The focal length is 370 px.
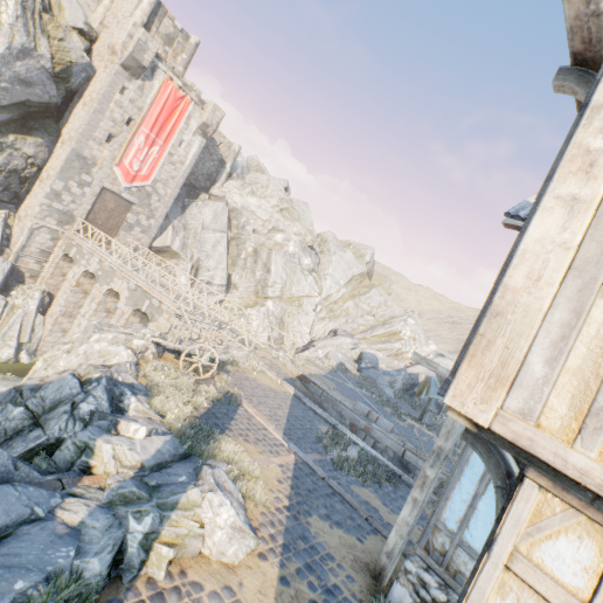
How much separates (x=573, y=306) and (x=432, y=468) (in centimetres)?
615

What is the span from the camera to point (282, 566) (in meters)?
6.55

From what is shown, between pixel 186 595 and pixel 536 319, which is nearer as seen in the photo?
pixel 536 319

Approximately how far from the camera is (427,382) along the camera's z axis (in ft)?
70.8

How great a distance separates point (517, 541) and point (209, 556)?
5283 millimetres

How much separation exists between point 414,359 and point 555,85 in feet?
19.2

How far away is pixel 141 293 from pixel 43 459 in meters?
17.0

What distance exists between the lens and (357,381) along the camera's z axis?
2765 cm

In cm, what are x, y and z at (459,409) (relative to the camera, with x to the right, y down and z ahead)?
(95, 63, 226)

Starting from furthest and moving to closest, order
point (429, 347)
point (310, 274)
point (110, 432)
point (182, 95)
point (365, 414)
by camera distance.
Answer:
point (310, 274)
point (429, 347)
point (182, 95)
point (365, 414)
point (110, 432)

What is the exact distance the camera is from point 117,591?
15.8ft

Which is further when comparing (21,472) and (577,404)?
(21,472)

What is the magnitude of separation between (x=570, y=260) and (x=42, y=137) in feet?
103

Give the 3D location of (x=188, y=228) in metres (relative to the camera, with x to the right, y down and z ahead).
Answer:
(-10.84, -7.24, 36.14)

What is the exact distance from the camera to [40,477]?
5.77 metres

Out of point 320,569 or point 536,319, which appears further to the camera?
point 320,569

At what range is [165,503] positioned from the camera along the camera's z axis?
5750mm

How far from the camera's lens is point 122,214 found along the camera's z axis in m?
29.9

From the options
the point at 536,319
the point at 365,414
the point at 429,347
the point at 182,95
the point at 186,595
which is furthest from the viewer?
the point at 429,347

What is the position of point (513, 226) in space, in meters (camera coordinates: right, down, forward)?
(3.80, -1.37, 6.46)

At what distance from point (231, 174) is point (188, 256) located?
36.8ft

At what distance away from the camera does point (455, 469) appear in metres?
6.86

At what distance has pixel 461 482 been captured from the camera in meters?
6.75
